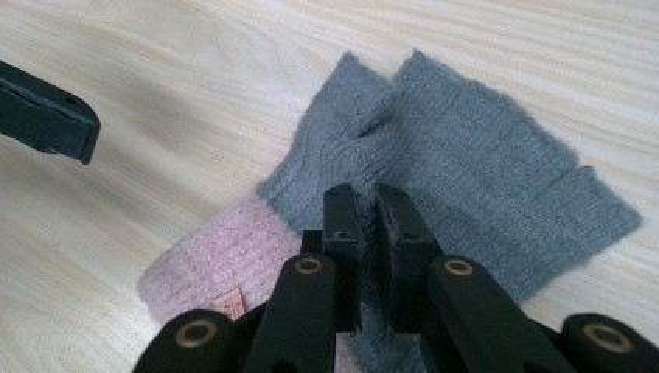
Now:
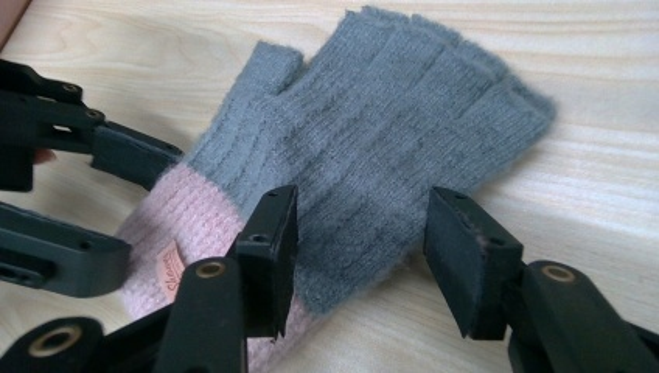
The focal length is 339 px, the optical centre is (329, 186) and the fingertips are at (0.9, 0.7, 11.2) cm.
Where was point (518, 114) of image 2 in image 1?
[604, 205]
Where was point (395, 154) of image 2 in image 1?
[462, 235]
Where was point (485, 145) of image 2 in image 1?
[563, 235]
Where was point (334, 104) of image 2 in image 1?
[399, 168]
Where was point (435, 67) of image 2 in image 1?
[512, 139]
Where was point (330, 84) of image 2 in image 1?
[396, 141]
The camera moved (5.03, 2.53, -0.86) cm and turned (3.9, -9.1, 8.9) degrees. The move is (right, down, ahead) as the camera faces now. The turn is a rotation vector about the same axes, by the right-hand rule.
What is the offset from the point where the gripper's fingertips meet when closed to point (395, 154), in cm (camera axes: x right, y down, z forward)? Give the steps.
Same point in image 1: (462, 235)
Lens distortion: small
Corrected for the turn = (462, 235) rotated by (-3.9, 9.1, -8.9) degrees = (539, 236)
Disparity in x = 539 - 395 = 144 px
Pixels from centre = 539 - 329 = 210 px
Depth = (focal length × move right - pixels from centre × move ahead) / disparity = (339 × 5.03 - 210 × (-0.86)) / 144 = (1705.17 - (-180.6)) / 144 = 1885.77 / 144 = 13.1 cm
Right of the camera = (x - centre x) × depth / focal length = (395 - 329) × 13.1 / 339 = 2.6 cm
Down from the camera = (y - centre y) × depth / focal length = (154 - 186) × 13.1 / 339 = -1.2 cm
From the fingertips = (right, down, depth) - fingertips = (2.6, -1.2, 13.1) - (0.9, 0.7, 11.2) = (1.7, -1.9, 1.9) cm
Between the fingers? no
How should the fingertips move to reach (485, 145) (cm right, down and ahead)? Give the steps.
Same point in image 1: (563, 235)
Lens distortion: small
Corrected for the turn = (563, 235) rotated by (-3.9, 9.1, -8.9) degrees = (664, 220)
Disparity in x = 664 - 485 = 179 px
Pixels from centre = 664 - 329 = 335 px
Depth = (focal length × move right - pixels from centre × move ahead) / disparity = (339 × 5.03 - 335 × (-0.86)) / 179 = (1705.17 - (-288.1)) / 179 = 1993.27 / 179 = 11.1 cm
Right of the camera = (x - centre x) × depth / focal length = (485 - 329) × 11.1 / 339 = 5.1 cm
Down from the camera = (y - centre y) × depth / focal length = (145 - 186) × 11.1 / 339 = -1.3 cm
From the fingertips = (right, down, depth) - fingertips = (5.1, -1.3, 11.1) - (0.9, 0.7, 11.2) = (4.2, -2.0, -0.1) cm
Between the fingers? no
